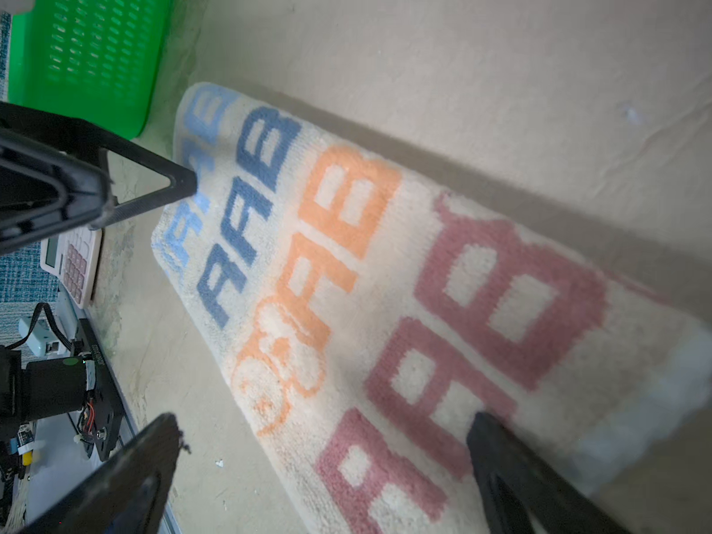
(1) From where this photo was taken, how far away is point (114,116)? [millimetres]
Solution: 274mm
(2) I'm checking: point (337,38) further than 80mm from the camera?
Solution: yes
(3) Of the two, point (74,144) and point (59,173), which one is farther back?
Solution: point (74,144)
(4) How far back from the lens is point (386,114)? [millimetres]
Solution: 132mm
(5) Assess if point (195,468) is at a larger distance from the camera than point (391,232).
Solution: yes
